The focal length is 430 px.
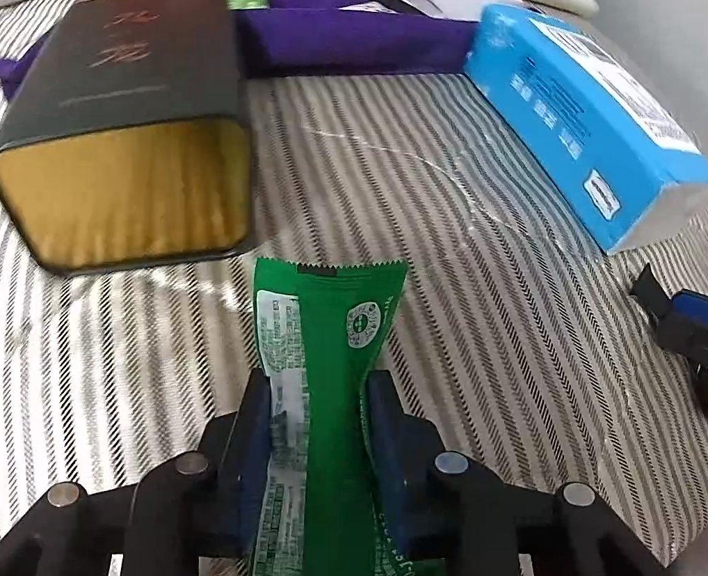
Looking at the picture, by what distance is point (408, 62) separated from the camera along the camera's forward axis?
235 millimetres

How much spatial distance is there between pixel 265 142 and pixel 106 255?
0.092m

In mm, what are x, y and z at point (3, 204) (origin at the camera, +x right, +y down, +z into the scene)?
(-103, -24, 94)

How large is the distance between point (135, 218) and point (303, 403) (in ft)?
0.250

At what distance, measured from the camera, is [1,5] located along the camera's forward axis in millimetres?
228

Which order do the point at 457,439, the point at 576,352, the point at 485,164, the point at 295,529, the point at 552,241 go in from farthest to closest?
the point at 485,164
the point at 552,241
the point at 576,352
the point at 457,439
the point at 295,529

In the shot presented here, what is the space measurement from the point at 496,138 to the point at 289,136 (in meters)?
0.118

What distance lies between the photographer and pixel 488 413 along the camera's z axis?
0.139 meters

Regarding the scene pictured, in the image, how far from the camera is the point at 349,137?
19.8 centimetres

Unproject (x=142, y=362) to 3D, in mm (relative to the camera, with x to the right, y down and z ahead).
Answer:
(-67, 24, 123)

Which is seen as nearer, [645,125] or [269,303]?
[269,303]

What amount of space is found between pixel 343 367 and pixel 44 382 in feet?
0.321

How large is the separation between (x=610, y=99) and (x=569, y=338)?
118 millimetres

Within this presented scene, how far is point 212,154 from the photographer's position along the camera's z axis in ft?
0.356

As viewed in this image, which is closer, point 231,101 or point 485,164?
point 231,101

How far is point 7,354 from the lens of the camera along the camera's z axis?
0.110 metres

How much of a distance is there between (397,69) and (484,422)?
0.678 feet

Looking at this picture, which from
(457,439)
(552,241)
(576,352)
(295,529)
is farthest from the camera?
(552,241)

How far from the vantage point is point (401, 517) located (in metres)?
0.069

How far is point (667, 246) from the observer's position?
0.212 meters

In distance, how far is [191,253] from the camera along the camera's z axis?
0.142m

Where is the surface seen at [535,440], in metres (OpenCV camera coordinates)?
(0.065, 0.054, 0.136)

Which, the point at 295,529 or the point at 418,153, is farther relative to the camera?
the point at 418,153
